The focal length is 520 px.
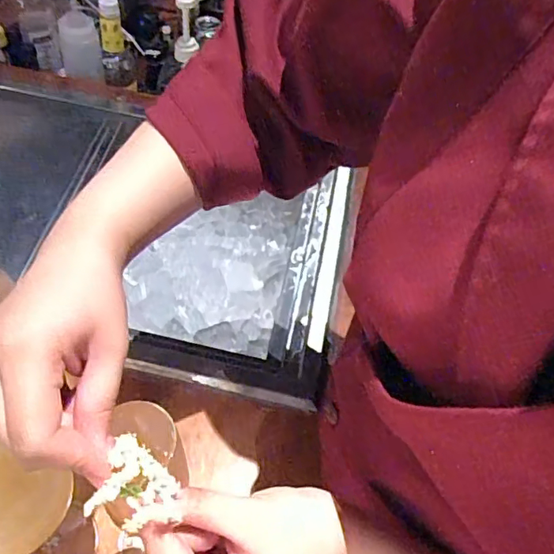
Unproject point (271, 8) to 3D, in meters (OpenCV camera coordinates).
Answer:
(-0.004, -0.184, 0.356)

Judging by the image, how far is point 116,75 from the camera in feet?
2.921

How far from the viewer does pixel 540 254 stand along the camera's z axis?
0.619 feet

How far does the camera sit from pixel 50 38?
938 mm

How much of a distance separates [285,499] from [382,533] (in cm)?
6.1

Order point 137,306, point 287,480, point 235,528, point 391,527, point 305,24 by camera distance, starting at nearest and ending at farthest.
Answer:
point 235,528
point 391,527
point 305,24
point 287,480
point 137,306

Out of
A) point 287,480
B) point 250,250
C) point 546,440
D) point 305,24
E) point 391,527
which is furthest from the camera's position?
point 250,250

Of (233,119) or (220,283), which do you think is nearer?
(233,119)

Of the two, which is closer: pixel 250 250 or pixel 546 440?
pixel 546 440

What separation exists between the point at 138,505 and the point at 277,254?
59.1 cm

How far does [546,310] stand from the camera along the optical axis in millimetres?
185

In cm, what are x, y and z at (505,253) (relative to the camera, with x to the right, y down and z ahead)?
(8.6, -0.9, 20.2)

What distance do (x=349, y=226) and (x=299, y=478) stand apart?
33.5cm

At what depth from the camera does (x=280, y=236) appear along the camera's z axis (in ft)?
2.675

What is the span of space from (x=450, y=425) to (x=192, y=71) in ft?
0.896

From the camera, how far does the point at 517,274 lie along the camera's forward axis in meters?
0.196

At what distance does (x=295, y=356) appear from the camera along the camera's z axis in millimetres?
597

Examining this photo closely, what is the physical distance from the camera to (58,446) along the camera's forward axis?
0.745 feet

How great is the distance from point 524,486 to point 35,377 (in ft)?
0.666

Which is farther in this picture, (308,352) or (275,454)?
(308,352)

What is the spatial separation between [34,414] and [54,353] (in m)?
0.027

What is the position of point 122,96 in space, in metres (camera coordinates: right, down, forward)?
(-0.265, -0.309, 0.887)

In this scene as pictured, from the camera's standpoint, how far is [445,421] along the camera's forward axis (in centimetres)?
22.1
